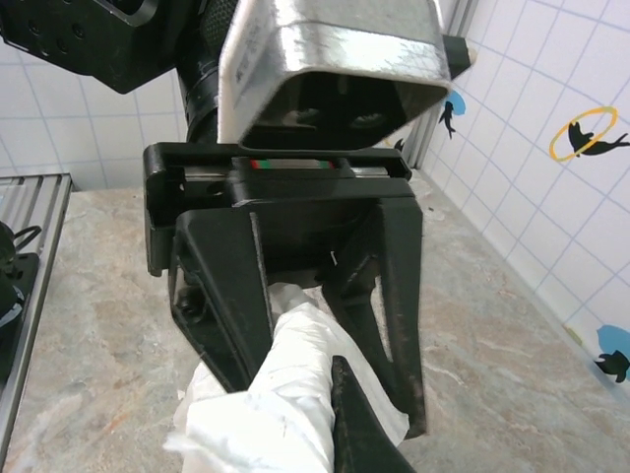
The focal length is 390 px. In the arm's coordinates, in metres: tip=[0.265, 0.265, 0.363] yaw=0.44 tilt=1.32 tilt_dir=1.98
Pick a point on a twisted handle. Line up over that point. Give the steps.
Twisted handle: pixel (296, 375)
Going straight down, the gripper lands at: (327, 377)
Offset right in the image ≈ -0.009 m
Offset up in the image ≈ -0.007 m
Image right, in the arm's axes = (cos(yaw), sin(yaw)) = (cos(0.44), sin(0.44)) = (0.905, 0.426)
Image up, in the arm's axes = (-sin(yaw), cos(yaw)) = (-0.426, 0.905)
Move = offset right · image right + offset up · image up = -0.009 · (0.905, 0.426) + (-0.007) · (-0.426, 0.905) = (-0.005, -0.010) m
Target = tip + move = (0.265, 0.265) + (-0.005, -0.010) = (0.260, 0.255) m
Length of the move = √((-0.005)² + (-0.010)²) = 0.011 m
Lined up before moving (within 0.02 m)? 0.011 < 0.02, so yes
